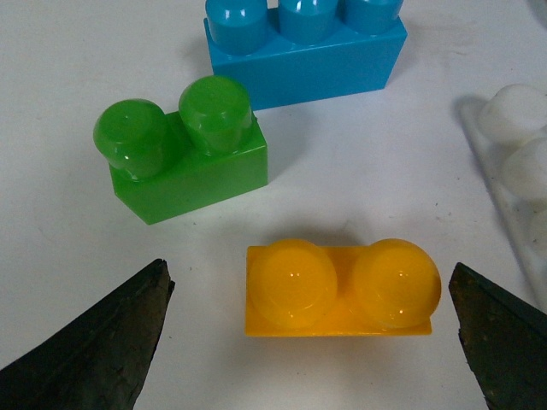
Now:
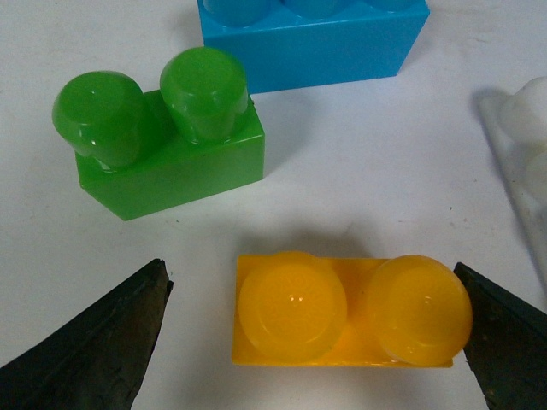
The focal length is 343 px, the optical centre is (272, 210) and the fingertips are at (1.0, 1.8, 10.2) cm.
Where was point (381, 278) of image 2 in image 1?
[365, 258]
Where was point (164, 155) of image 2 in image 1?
[183, 166]
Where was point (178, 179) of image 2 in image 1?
[194, 186]
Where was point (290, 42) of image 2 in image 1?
[287, 65]
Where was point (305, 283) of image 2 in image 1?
[301, 262]
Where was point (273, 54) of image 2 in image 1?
[273, 76]
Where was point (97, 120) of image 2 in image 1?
[130, 139]
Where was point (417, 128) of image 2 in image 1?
[404, 134]
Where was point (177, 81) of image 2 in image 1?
[193, 105]
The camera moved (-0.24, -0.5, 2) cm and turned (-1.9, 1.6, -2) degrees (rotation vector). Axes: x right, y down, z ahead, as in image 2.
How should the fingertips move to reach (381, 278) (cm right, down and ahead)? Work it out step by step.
Same point in image 1: (365, 258)
Lens distortion: small
With the camera's turn undone = (365, 258) rotated by (1.9, -1.6, 2) degrees = (353, 249)
Parallax in y = 249 - 278 = -29 px
Pixels from centre = 249 - 210 = 39 px
Depth = (focal length * move down - pixels from centre * move ahead) / parallax = (343 * (-0.5) - 39 * 2) / (-29) = (-171.5 - 78) / (-29) = -249.5 / (-29) = 8.6 cm
Right of the camera = (x - centre x) * depth / focal length = (381 - 272) * 8.6 / 343 = 2.7 cm
Down from the camera = (y - centre y) * depth / focal length = (278 - 210) * 8.6 / 343 = 1.7 cm
Offset = (right, down, depth) - fingertips = (2.7, 1.7, 8.6) - (1.0, 1.8, 10.2) = (1.7, -0.1, -1.6) cm
Between the fingers? yes
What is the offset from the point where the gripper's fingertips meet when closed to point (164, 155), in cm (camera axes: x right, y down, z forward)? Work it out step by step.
Same point in image 1: (183, 166)
Lens distortion: small
With the camera's turn undone = (183, 166) rotated by (1.9, -1.6, 2) degrees = (174, 151)
Parallax in x = 174 - 164 = 10 px
Pixels from centre = 174 - 272 = -98 px
Depth = (focal length * move right - pixels from centre * move ahead) / parallax = (343 * (-0.24) - (-98) * 2) / 10 = (-82.32 - (-196)) / 10 = 113.68 / 10 = 11.4 cm
Right of the camera = (x - centre x) * depth / focal length = (164 - 272) * 11.4 / 343 = -3.6 cm
Down from the camera = (y - centre y) * depth / focal length = (155 - 210) * 11.4 / 343 = -1.8 cm
Offset = (right, down, depth) - fingertips = (-3.6, -1.8, 11.4) - (1.0, 1.8, 10.2) = (-4.6, -3.6, 1.2) cm
Between the fingers? no
